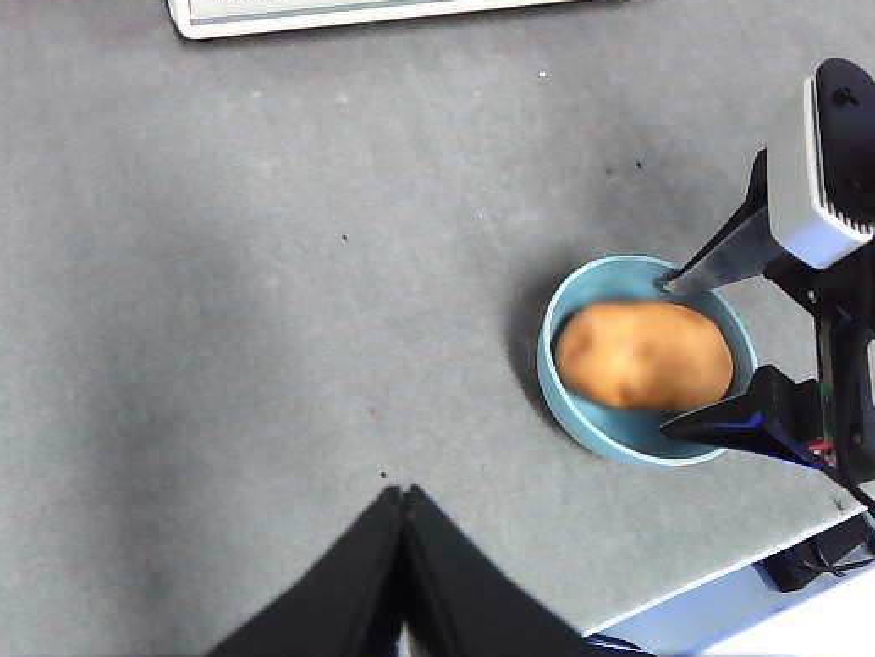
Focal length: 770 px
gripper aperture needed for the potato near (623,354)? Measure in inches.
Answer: 2.3
